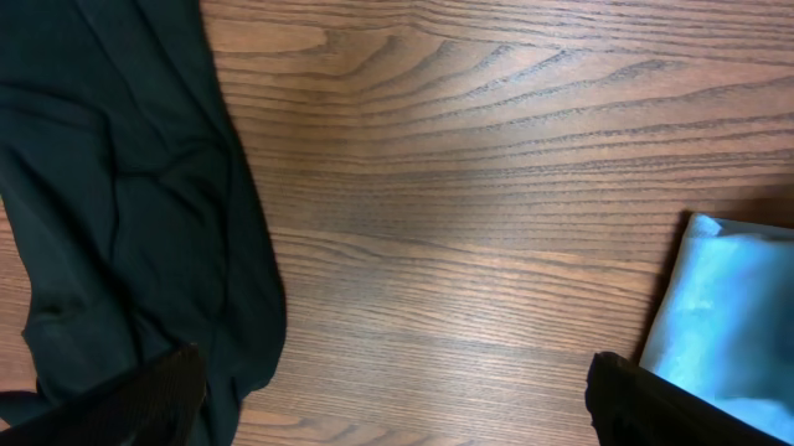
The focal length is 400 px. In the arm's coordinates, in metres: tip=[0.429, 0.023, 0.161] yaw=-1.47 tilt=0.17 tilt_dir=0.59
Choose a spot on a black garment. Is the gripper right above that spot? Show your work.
Black garment: pixel (112, 212)
Spot straight below the gripper: (418, 197)
Offset right in the image: about -0.197 m
Offset up in the image: about -0.013 m
Image right, in the arm's axes = (cos(yaw), sin(yaw)) = (cos(-1.47), sin(-1.47)) = (0.101, -0.995)
Image up, in the arm's axes = (-sin(yaw), cos(yaw)) = (0.995, 0.101)
Move = offset right * image right + offset up * image up = -0.197 * (0.101, -0.995) + (-0.013) * (0.995, 0.101) = (-0.033, 0.195) m
Goal = tip + move = (0.429, 0.023) + (-0.033, 0.195) = (0.396, 0.218) m
Length of the move = sqrt((-0.033)^2 + 0.195^2) = 0.198 m
Lined up (within 0.02 m)? 0.198 >= 0.02, so no
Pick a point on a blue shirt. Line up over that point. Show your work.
Blue shirt: pixel (727, 323)
Spot straight below the gripper: (418, 197)
Offset right in the image: about 0.195 m
Offset up in the image: about -0.070 m
Image right, in the arm's axes = (cos(yaw), sin(yaw)) = (cos(-1.47), sin(-1.47)) = (0.101, -0.995)
Image up, in the arm's axes = (-sin(yaw), cos(yaw)) = (0.995, 0.101)
Move = offset right * image right + offset up * image up = 0.195 * (0.101, -0.995) + (-0.070) * (0.995, 0.101) = (-0.050, -0.201) m
Goal = tip + move = (0.429, 0.023) + (-0.050, -0.201) = (0.379, -0.178) m
Length of the move = sqrt((-0.050)^2 + (-0.201)^2) = 0.207 m
Lined up before the move (within 0.02 m)? 0.207 >= 0.02, so no
